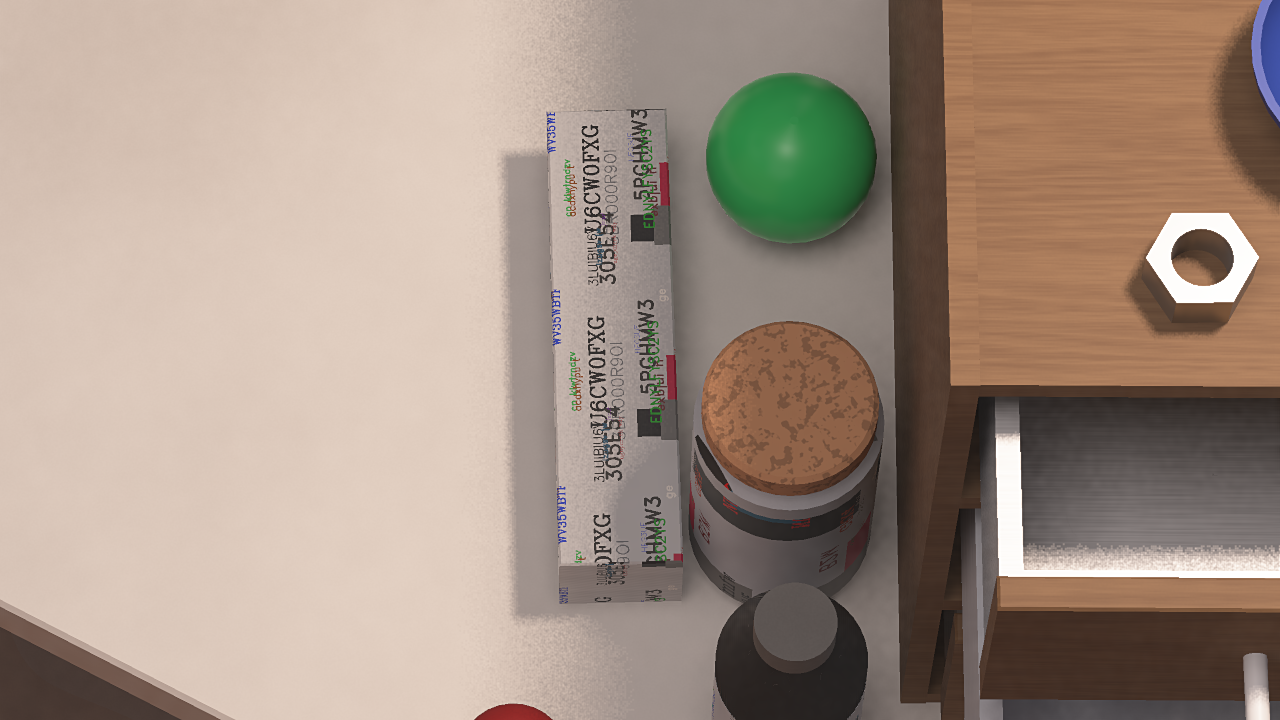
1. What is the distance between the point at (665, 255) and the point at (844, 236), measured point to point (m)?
0.09
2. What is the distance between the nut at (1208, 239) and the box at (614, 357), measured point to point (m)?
0.35
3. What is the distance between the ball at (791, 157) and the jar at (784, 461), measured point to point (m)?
0.17
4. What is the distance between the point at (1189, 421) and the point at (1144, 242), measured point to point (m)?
0.10
